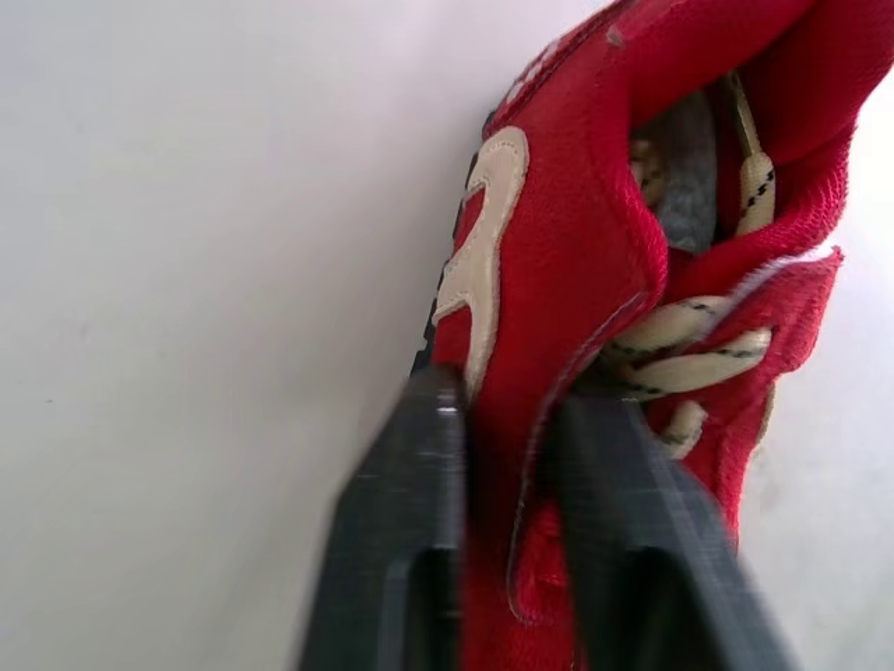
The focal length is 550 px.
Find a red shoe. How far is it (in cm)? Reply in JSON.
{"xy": [560, 271], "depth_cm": 7.6}
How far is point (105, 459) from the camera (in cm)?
9.2
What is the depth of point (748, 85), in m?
0.09
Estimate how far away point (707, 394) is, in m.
0.09
